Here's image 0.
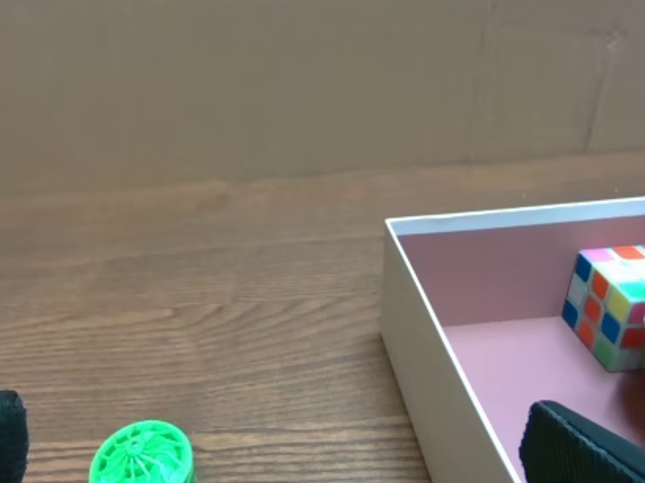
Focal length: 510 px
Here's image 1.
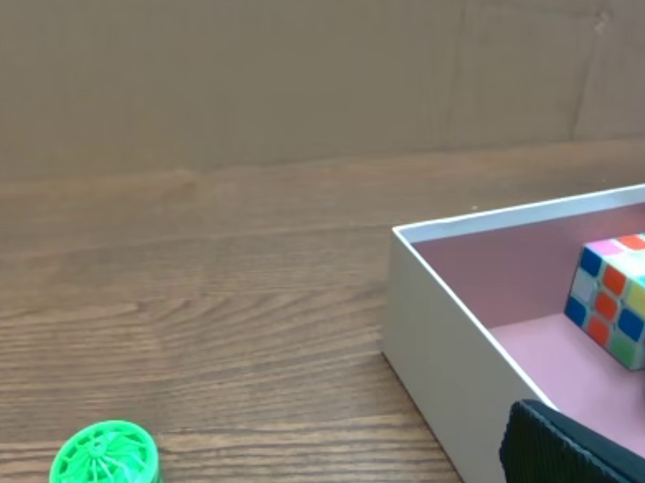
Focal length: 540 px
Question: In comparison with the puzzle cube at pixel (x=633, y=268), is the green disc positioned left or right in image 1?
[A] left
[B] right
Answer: A

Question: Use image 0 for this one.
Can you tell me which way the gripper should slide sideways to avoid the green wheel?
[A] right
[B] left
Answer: A

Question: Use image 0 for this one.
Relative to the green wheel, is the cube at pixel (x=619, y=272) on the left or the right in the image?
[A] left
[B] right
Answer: B

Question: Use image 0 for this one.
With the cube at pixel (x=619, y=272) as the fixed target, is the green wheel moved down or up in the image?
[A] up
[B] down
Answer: A

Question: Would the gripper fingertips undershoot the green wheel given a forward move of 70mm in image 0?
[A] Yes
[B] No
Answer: A

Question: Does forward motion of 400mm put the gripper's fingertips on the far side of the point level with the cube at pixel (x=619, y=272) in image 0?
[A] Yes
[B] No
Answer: A

